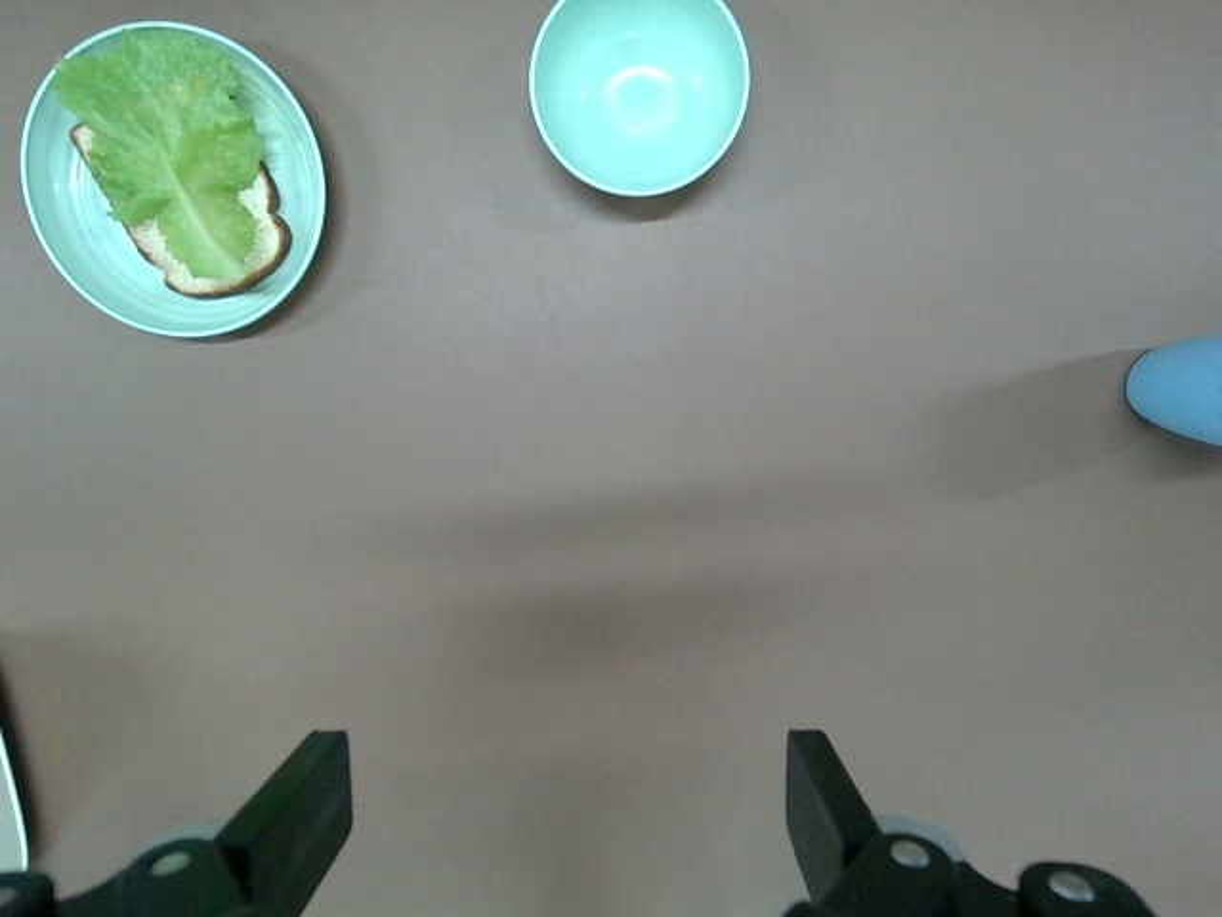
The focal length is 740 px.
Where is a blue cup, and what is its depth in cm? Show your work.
Position in the image: (1180, 388)
Endpoints: (1173, 344), (1173, 432)
Span in pixels = 432 - 344 = 88 px
True span: about 6.0 cm
Depth = focal length * true span / span in pixels = 740 * 6.0 / 88 = 50.5 cm
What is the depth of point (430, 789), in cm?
58.6
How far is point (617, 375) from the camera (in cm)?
53.2
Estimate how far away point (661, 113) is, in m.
0.492
